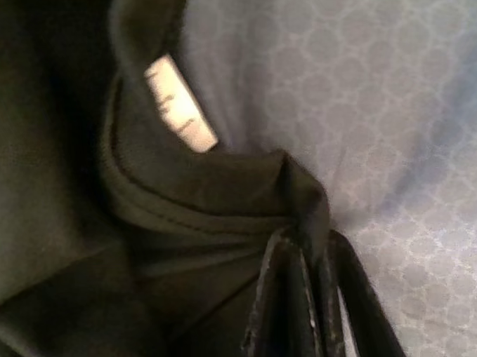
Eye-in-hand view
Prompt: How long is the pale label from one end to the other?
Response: 2.3 cm

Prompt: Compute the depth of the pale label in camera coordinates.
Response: 10.5 cm

